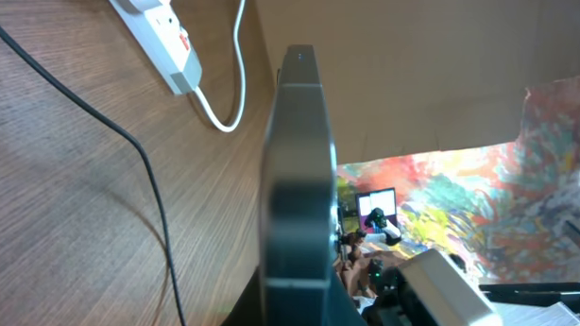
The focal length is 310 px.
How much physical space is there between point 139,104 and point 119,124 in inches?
1.45

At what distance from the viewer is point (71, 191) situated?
0.212 meters

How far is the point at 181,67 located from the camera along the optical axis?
1.080 ft

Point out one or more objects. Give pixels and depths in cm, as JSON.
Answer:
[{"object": "plain tan wall", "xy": [416, 71], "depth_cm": 78.8}, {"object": "multicoloured patterned sheet", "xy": [481, 202], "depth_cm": 249.0}, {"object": "small lit screen", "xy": [376, 204], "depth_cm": 245.3}]

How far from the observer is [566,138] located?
2259 millimetres

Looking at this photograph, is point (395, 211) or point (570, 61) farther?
point (395, 211)

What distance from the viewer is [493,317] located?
12.0cm

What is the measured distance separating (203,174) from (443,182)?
2.470m

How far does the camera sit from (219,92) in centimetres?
47.9

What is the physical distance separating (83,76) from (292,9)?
0.623 m

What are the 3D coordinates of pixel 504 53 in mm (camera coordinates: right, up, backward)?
(530, 270, -745)

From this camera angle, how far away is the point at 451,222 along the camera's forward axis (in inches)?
100.53

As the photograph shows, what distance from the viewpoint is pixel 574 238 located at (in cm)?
249.3

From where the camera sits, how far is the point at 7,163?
175 millimetres

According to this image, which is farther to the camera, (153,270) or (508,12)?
(508,12)

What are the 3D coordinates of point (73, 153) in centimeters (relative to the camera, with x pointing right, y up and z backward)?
(-15.5, 0.7, -21.8)

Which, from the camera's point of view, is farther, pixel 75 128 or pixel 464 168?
pixel 464 168

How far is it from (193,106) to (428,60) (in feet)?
2.081
